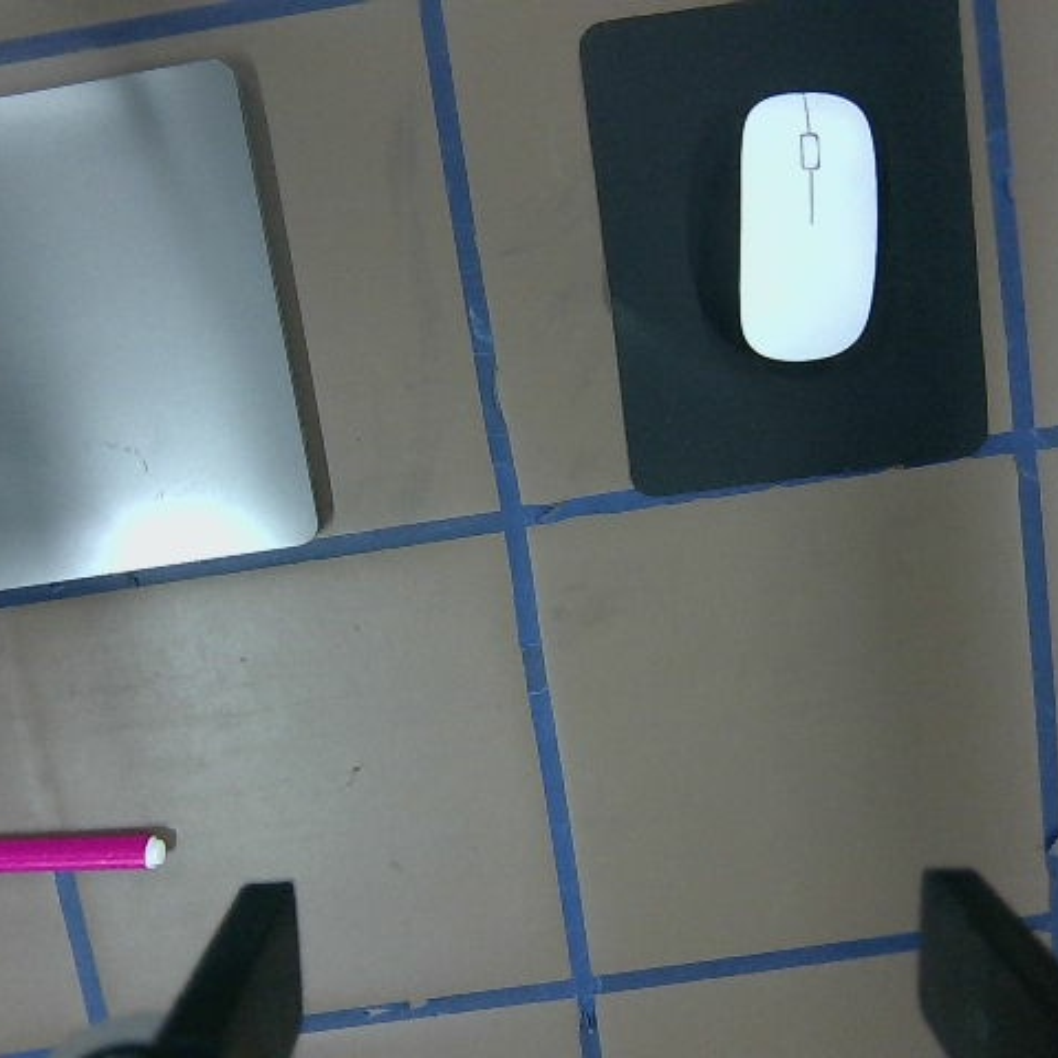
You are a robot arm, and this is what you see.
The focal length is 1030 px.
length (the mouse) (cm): 11.2
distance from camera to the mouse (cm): 43.4
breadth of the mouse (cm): 5.8
